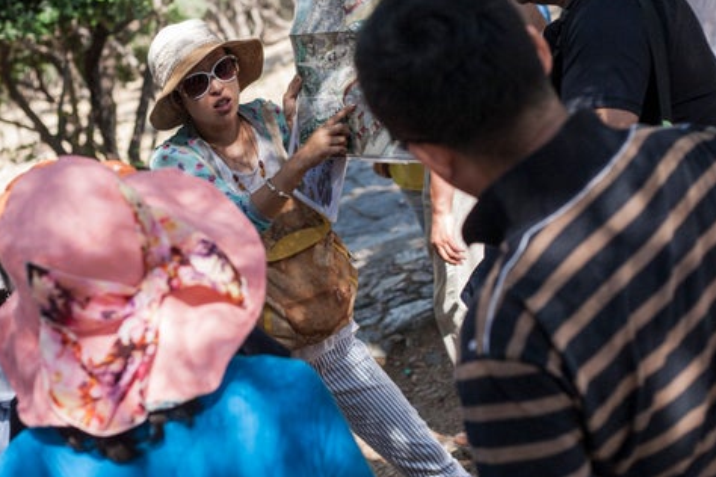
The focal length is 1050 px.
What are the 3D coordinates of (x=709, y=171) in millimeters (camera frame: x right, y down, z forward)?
(497, -96, 1520)

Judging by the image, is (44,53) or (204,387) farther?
(44,53)

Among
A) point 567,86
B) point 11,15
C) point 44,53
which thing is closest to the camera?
point 567,86

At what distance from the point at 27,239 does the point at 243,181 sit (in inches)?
75.2

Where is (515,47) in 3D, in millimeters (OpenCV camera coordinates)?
(216, -262, 1445)

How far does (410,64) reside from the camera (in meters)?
1.43

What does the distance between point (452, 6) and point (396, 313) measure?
5187 millimetres

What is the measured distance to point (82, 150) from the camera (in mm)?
10282

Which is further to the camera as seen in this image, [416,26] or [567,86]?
[567,86]

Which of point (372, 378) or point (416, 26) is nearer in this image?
point (416, 26)

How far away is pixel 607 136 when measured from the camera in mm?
1490

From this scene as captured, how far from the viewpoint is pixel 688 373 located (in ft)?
4.86

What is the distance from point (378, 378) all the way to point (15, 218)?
2105mm

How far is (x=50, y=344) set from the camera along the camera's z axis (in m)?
1.64

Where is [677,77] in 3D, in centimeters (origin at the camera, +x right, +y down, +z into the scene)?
(77, -39, 256)

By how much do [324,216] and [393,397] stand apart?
2.12ft

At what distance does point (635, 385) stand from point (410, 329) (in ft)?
16.3

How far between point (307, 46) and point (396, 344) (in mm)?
3287

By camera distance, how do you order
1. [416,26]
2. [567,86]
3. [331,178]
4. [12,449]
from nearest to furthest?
[416,26] < [12,449] < [567,86] < [331,178]

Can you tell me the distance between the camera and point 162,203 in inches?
68.1

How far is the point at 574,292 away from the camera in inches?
54.9

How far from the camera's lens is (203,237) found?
5.61 feet

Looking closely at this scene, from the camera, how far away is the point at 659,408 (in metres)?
1.47
